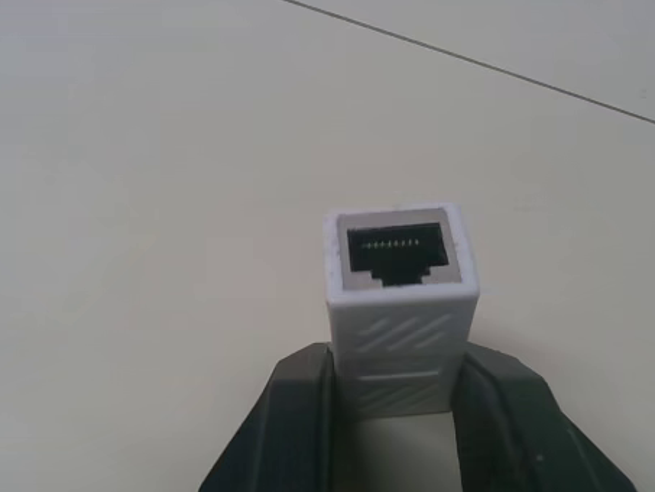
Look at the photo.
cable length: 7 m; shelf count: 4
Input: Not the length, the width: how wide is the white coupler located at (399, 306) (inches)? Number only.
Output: 0.8
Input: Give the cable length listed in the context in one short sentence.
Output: The cable length is 7 m.
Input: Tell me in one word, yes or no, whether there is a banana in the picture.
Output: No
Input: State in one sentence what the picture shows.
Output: A dark gripper holds a small white Ethernet coupler with an open port above a plain, pale surface.
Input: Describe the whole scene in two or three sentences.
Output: Two dark gripper fingers reach in from the bottom of the view and hold a white block-shaped connector with a network-style socket facing up. Behind it is a pale, mostly bare surface with a thin dark line running across the upper right.
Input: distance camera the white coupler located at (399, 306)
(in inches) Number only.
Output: 3.0
